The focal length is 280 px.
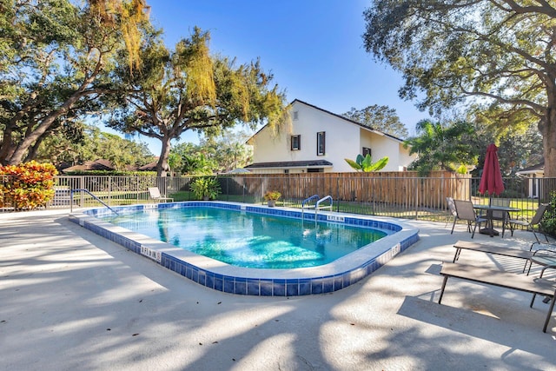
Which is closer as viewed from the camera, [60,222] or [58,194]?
[60,222]

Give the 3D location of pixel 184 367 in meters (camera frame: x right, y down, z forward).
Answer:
(-0.73, 1.42, 2.21)

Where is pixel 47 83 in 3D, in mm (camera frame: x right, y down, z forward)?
(-13220, -5826, 16219)

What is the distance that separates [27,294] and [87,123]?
2218 cm

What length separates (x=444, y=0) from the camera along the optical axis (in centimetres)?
1085

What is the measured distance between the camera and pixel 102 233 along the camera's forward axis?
7.15 meters

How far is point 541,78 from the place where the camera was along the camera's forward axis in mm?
12555

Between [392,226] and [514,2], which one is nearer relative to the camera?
[392,226]

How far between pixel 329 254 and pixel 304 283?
312 cm

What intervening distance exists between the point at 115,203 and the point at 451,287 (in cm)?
1613

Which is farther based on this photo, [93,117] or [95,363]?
[93,117]

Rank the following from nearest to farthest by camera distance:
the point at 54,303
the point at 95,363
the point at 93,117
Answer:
the point at 95,363, the point at 54,303, the point at 93,117

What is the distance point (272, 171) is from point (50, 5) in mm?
16627

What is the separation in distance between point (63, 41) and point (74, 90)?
435cm

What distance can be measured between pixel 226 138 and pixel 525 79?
43879 mm

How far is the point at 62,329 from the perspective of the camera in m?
2.76

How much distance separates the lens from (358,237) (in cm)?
826

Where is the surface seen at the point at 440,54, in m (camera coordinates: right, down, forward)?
(7.09, -5.74, 12.38)

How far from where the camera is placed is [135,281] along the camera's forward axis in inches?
161

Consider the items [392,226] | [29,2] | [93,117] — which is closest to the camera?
[392,226]

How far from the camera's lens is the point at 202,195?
1817cm

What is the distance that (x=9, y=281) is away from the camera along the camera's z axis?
13.3 feet

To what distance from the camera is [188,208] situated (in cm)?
1516
